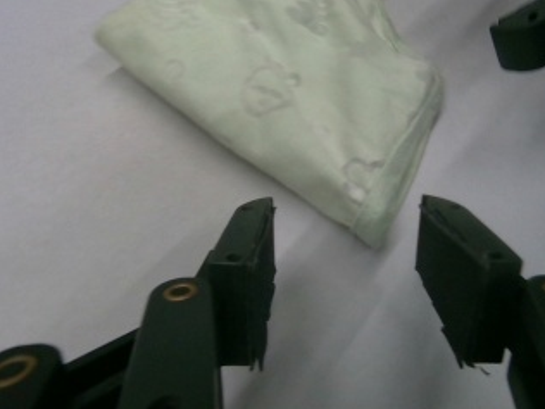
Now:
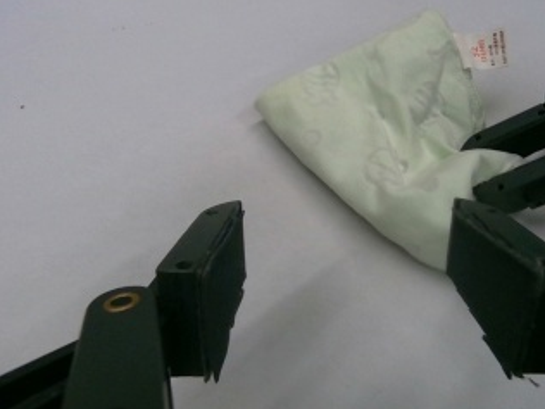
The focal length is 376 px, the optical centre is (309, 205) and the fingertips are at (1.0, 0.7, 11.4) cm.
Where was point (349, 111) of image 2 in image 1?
[214, 30]
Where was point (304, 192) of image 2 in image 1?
[171, 138]
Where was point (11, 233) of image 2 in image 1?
out of view
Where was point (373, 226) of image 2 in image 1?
[257, 168]
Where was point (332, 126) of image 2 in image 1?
[197, 52]
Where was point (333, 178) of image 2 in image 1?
[206, 116]
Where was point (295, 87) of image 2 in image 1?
[143, 11]
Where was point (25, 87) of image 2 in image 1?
out of view
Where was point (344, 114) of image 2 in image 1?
[209, 35]
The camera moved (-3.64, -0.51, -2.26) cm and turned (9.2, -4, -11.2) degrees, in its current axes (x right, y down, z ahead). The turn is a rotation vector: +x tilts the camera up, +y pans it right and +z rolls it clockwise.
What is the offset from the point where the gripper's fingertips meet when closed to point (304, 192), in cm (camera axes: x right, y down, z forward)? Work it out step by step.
Same point in image 1: (171, 138)
Lens distortion: small
Without the rotation = (171, 138) rotated by (-9.2, 4, 11.2) degrees = (212, 178)
Parallax in x = 212 - 304 = -92 px
Pixels from centre = 212 - 309 = -97 px
Depth = (focal length · move right - pixels from centre · move ahead) / parallax = (376 · (-3.64) - (-97) · (-2.26)) / (-92) = (-1368.64 - 219.22) / (-92) = -1587.86 / (-92) = 17.3 cm
Right of the camera = (x - centre x) · depth / focal length = (304 - 309) · 17.3 / 376 = -0.2 cm
Down from the camera = (y - centre y) · depth / focal length = (192 - 205) · 17.3 / 376 = -0.6 cm
From the fingertips = (right, down, depth) - fingertips = (-0.2, -0.6, 17.3) - (1.0, 0.7, 11.4) = (-1.2, -1.3, 5.9) cm
Between the fingers? no
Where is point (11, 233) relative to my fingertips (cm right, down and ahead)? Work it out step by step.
Same point in image 1: out of view, so can't triangulate
Estimated depth ≈ 14.7 cm
Right of the camera = (x - centre x) · depth / focal length = (11 - 309) · 14.7 / 376 = -11.7 cm
Down from the camera = (y - centre y) · depth / focal length = (233 - 205) · 14.7 / 376 = 1.1 cm
From the fingertips = (right, down, depth) - fingertips = (-11.7, 1.1, 14.7) - (1.0, 0.7, 11.4) = (-12.7, 0.4, 3.3) cm
Between the fingers? no
